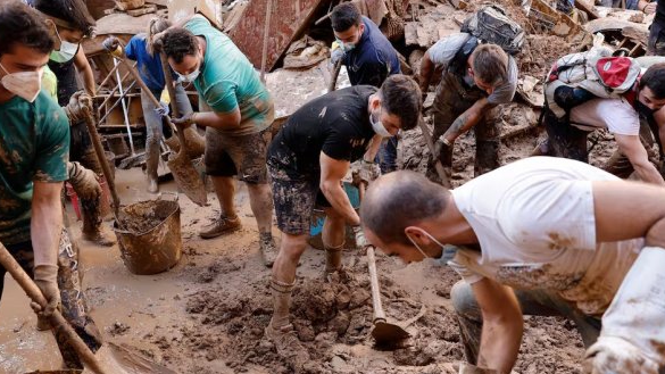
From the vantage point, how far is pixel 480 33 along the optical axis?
5343mm

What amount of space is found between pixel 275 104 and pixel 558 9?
5.00m

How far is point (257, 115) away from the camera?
15.7 ft

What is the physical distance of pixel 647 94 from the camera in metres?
4.29

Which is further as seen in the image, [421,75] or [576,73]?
[421,75]

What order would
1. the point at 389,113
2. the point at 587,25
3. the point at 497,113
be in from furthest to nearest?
the point at 587,25, the point at 497,113, the point at 389,113

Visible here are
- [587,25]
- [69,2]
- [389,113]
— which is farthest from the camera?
[587,25]

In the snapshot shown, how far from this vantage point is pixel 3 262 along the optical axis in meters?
2.53

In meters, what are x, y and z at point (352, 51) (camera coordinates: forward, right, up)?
(5.21, 0.18, 1.19)

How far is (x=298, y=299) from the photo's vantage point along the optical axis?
4219mm

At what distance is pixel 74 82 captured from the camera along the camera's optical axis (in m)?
4.98

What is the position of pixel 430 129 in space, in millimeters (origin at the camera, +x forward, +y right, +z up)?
(6754, 1119, 662)

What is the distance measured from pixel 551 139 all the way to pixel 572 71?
748 millimetres

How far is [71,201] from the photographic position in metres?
5.98

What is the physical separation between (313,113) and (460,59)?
7.02ft

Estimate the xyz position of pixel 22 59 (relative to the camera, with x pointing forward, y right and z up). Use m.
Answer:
(2.49, -1.30, 0.53)

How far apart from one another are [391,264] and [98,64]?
5.06 metres

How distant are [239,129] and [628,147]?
116 inches

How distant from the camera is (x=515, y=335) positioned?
2358 mm

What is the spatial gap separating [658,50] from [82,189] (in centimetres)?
639

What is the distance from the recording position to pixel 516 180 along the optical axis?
1880 millimetres

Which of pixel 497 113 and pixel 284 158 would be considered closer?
pixel 284 158

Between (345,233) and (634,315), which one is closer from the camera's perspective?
(634,315)
